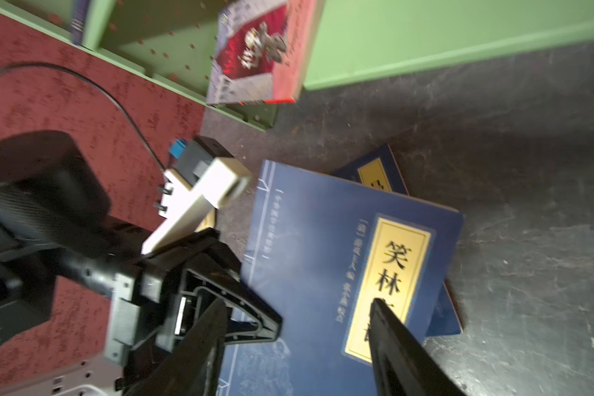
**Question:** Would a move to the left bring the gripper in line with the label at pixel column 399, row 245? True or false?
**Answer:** False.

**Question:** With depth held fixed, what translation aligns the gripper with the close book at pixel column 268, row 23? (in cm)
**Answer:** Left: 3.1 centimeters / up: 11.8 centimeters.

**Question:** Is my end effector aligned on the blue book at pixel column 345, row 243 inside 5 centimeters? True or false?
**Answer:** True.

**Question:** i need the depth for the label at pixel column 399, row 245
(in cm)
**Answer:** 14.9 centimeters.

